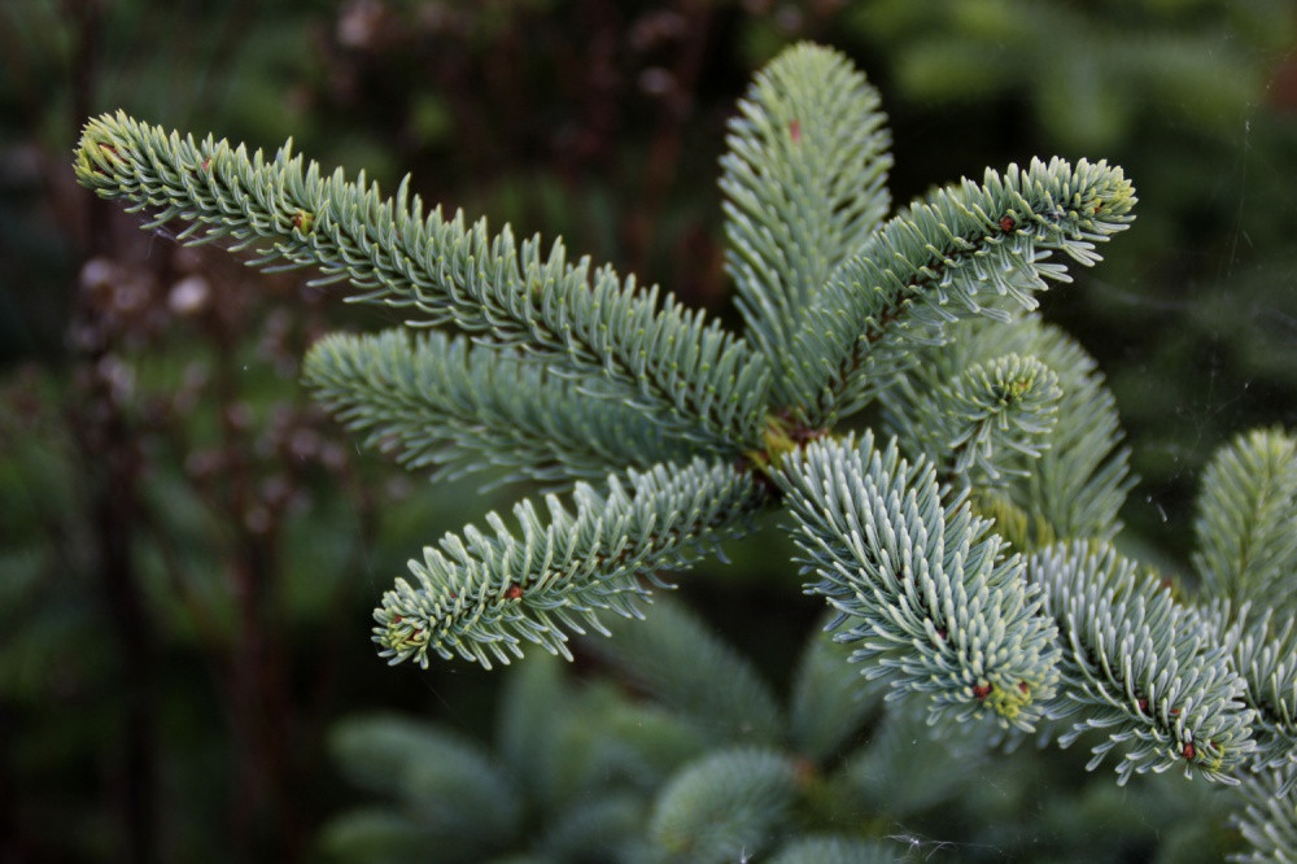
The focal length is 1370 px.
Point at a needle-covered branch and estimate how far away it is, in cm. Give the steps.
Location: (560, 564)
Endpoints: (374, 638), (759, 487)
Span in the image = sqrt((759 - 374)^2 + (638 - 487)^2) = 414 px
True span ≈ 7.8 cm
Depth = focal length * true span / span in the image = 1370 * 7.8 / 414 = 25.8 cm
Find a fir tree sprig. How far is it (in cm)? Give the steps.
Location: (442, 273)
Endpoints: (84, 132), (764, 397)
Span in the image = sqrt((764 - 84)^2 + (397 - 132)^2) = 730 px
True span ≈ 14.3 cm
Depth = focal length * true span / span in the image = 1370 * 14.3 / 730 = 26.8 cm
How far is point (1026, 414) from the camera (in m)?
0.27
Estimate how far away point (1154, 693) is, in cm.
24.6
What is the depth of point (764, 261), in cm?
31.2
